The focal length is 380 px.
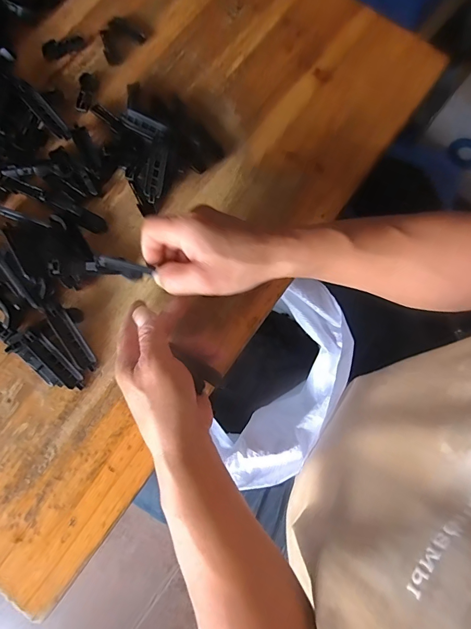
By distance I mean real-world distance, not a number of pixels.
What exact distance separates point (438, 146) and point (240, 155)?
23.61 inches

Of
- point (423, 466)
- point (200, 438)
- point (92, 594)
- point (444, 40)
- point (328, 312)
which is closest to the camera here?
point (423, 466)

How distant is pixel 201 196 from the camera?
0.428 m

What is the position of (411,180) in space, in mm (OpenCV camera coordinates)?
(343, -260, 741)

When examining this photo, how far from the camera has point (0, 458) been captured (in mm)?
361

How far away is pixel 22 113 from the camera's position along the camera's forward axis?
432 mm

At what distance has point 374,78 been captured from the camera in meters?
0.458

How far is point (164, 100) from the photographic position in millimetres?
455

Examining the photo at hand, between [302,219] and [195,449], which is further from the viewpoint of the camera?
[302,219]

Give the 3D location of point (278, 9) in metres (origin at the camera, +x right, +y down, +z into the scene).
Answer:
(0.054, -0.381, 0.477)

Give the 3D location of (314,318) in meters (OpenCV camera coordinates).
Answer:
(0.103, 0.005, 0.492)

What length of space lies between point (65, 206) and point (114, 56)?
219 millimetres

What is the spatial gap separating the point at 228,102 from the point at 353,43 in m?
0.165

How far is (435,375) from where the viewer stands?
1.026 ft

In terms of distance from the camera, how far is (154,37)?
487 mm

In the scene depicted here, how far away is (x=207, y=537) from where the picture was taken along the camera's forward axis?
0.934 ft

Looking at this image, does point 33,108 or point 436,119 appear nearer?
point 33,108

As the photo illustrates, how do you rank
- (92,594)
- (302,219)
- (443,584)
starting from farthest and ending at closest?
(92,594) → (302,219) → (443,584)

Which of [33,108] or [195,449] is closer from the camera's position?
[195,449]

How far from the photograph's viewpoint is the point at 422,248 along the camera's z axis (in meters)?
0.321

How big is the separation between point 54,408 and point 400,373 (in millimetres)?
336

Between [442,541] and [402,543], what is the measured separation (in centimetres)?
3.3
